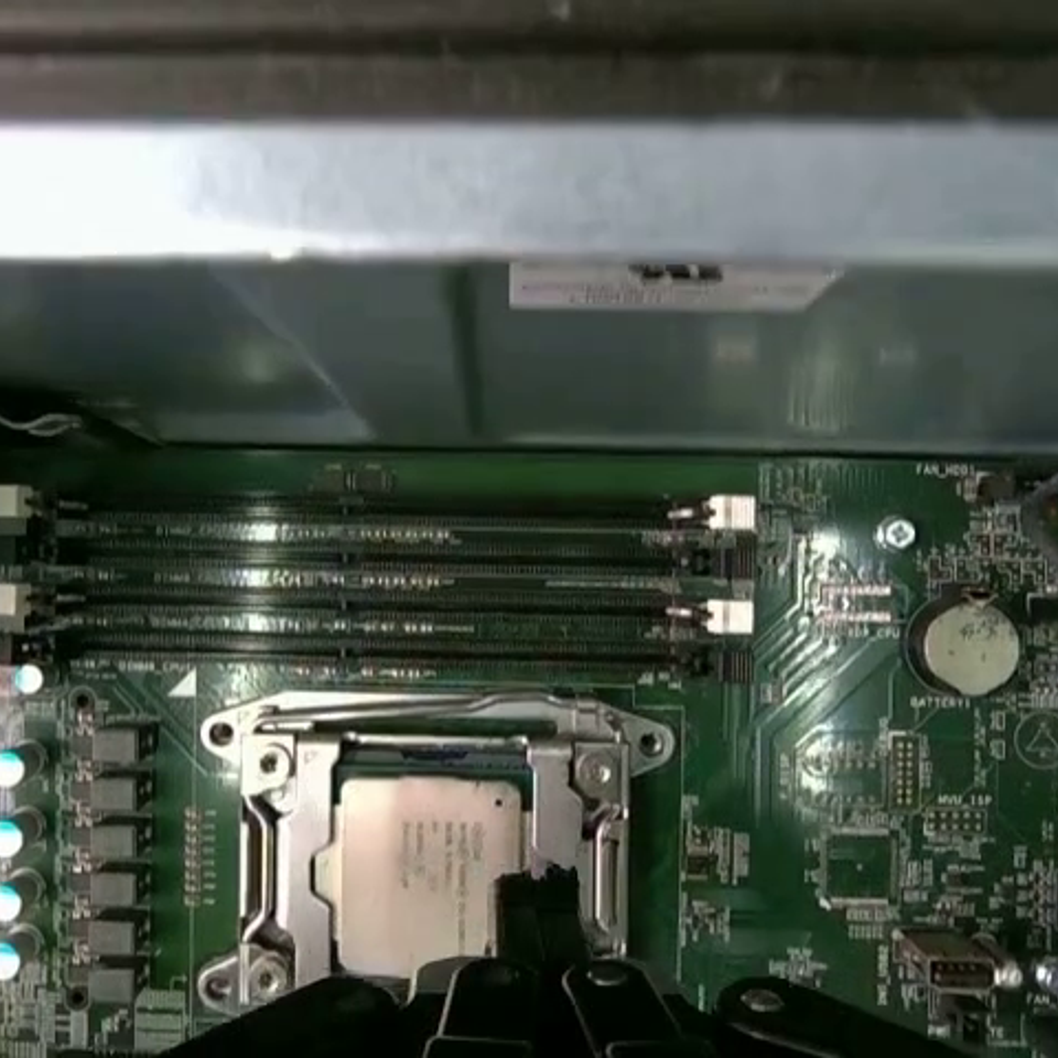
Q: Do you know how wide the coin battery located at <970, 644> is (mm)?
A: 22 millimetres
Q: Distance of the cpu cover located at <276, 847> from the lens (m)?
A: 0.187 metres
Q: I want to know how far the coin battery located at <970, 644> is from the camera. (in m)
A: 0.182 metres
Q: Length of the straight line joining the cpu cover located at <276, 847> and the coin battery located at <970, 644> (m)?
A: 0.153 metres
